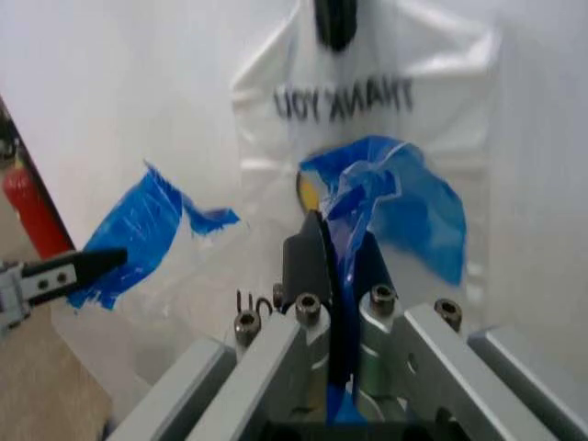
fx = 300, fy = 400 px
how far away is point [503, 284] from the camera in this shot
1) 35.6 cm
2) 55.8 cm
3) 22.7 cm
1
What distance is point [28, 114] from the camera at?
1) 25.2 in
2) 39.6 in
1
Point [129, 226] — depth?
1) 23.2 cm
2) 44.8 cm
1
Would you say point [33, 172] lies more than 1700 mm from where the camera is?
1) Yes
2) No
2
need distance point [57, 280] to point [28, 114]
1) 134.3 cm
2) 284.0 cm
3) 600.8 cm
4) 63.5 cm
4
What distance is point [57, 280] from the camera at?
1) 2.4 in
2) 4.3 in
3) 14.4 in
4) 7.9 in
4
